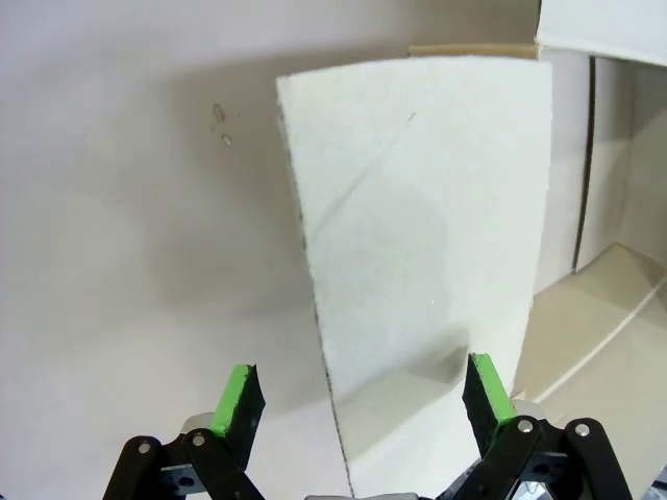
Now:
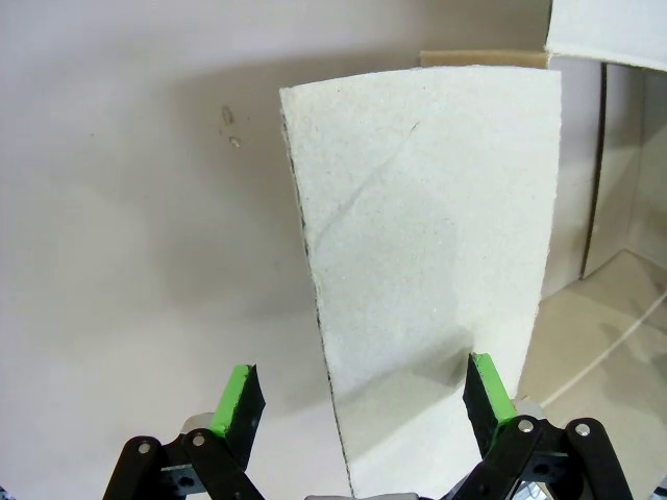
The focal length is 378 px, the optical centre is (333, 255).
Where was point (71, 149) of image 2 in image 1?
[62, 150]
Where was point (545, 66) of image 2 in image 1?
[536, 57]
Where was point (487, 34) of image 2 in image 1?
[476, 30]
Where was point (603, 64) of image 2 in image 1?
[592, 57]
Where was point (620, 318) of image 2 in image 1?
[613, 311]
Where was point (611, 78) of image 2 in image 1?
[599, 71]
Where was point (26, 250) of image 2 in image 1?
[19, 253]
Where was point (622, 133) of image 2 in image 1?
[612, 126]
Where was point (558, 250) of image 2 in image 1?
[550, 244]
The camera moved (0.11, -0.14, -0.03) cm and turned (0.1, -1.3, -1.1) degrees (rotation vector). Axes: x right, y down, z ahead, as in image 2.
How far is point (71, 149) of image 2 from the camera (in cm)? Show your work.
Match in image 1: (62, 150)
Lens distortion: too large to triangulate
Estimated depth ≈ 15.4 cm
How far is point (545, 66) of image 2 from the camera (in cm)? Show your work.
Match in image 1: (536, 57)
Lens distortion: too large to triangulate
Estimated depth ≈ 12.6 cm
